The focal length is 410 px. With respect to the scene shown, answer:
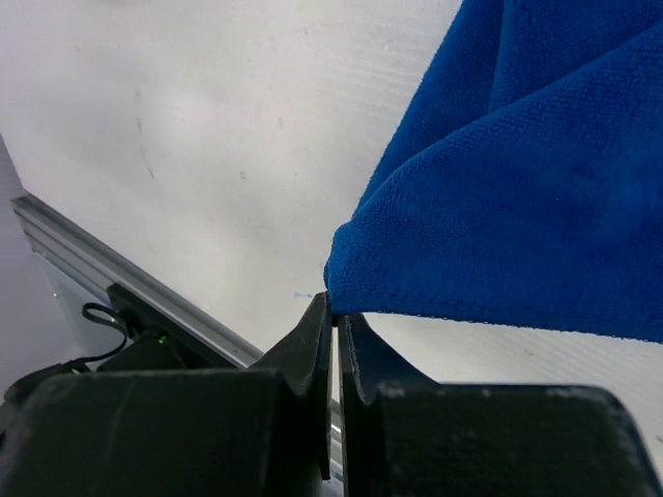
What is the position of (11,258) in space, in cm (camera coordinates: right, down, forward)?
(-41.6, 0.4, 51.0)

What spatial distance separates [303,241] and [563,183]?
0.142 meters

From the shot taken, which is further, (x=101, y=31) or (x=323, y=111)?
(x=101, y=31)

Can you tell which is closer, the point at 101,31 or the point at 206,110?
the point at 206,110

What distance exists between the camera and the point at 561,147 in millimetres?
114

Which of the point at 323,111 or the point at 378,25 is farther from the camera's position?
the point at 323,111

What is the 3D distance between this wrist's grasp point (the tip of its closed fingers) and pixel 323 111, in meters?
0.088

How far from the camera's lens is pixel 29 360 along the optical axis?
23.06 inches

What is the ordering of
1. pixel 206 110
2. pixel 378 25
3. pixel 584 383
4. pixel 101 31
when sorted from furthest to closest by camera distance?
1. pixel 101 31
2. pixel 206 110
3. pixel 584 383
4. pixel 378 25

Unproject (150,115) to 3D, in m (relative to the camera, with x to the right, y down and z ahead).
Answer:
(-0.120, -0.089, 0.257)

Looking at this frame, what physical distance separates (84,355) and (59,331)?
0.065 metres

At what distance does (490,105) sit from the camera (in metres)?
0.127

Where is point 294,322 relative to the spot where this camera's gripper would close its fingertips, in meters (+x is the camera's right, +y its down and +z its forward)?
(-0.029, 0.027, 0.123)

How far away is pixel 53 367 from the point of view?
318 millimetres

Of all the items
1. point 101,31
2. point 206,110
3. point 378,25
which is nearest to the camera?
point 378,25

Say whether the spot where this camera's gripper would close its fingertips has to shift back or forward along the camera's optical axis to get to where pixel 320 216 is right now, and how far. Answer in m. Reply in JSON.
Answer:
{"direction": "forward", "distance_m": 0.063}

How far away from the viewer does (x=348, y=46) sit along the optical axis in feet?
0.524

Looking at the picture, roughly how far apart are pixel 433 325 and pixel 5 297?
1.894 feet

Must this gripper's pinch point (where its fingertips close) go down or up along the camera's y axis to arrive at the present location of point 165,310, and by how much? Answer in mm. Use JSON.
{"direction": "down", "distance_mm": 33}

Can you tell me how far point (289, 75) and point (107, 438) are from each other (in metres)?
0.179

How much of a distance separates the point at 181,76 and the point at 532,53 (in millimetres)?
183

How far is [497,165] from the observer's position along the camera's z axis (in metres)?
0.122

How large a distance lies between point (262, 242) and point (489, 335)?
0.141m

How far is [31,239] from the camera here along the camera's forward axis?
0.514 metres

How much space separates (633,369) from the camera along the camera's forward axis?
155 mm

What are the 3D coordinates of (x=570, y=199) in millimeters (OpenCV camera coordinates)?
(67, -16, 118)

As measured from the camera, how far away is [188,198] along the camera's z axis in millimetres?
276
